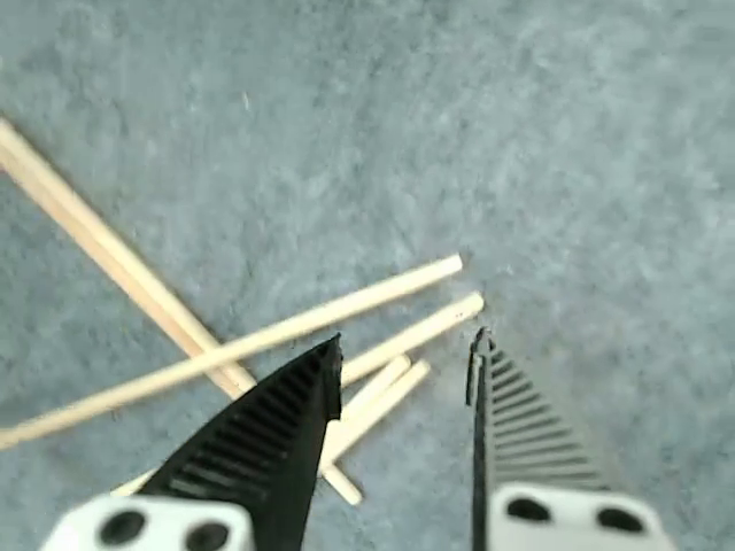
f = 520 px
For this image, determine the depth of the spot at pixel (439, 506). Answer in m. Answer in a sentence.

Along the camera's viewing axis, the spot at pixel (439, 506) is 0.197 m out.

How far is the spot at pixel (380, 191) from where the picture was taken (m)? Answer in a sentence.

The estimated depth of the spot at pixel (380, 191) from the camera is 0.150 m.

need distance the spot at pixel (185, 526) to the spot at pixel (242, 82)
Answer in m. Answer in a sentence.

Taking depth into account, the spot at pixel (185, 526) and the spot at pixel (242, 82) are 0.113 m apart.

Tell me how far into the scene the spot at pixel (185, 526) sits, measured from the camera. Answer in m. Answer in a sentence.

The spot at pixel (185, 526) sits 0.072 m from the camera.

So which is further, the spot at pixel (242, 82) or the spot at pixel (685, 481)? Answer in a sentence.

Depth comparison of the spot at pixel (242, 82) and the spot at pixel (685, 481): the farther is the spot at pixel (685, 481).

Please tell me the depth of the spot at pixel (325, 335) as seen from the camera. Answer in m. Answer in a sentence.

Along the camera's viewing axis, the spot at pixel (325, 335) is 0.172 m out.

